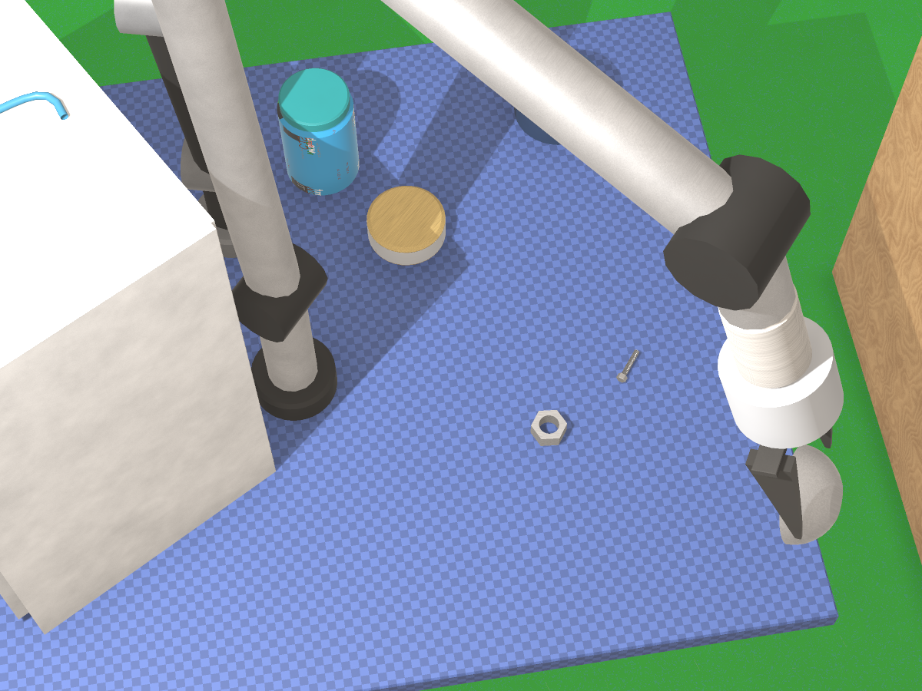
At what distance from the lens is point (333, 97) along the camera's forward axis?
1.766m

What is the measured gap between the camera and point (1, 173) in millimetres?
1326

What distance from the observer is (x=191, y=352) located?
1418 mm

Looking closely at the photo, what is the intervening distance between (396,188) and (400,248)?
7.5 centimetres

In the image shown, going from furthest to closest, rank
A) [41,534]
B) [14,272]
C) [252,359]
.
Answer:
[252,359] → [41,534] → [14,272]

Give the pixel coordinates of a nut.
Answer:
(551, 418)

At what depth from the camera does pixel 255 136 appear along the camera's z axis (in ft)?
4.475

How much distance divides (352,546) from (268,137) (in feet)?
1.652

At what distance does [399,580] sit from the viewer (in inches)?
65.36

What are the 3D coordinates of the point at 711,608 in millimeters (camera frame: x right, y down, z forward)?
(244, 257, 1646)

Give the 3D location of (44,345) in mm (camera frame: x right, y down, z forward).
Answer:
(-311, 0, 1262)

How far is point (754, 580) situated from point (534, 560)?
0.714ft

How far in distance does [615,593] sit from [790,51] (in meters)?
1.474

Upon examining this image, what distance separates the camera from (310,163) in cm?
181.0

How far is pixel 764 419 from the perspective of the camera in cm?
116.1

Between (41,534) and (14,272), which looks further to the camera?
(41,534)

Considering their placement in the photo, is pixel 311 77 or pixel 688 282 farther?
pixel 311 77

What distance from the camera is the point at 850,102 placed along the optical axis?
281.0cm

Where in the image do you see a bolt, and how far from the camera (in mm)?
[627,368], 1761 mm
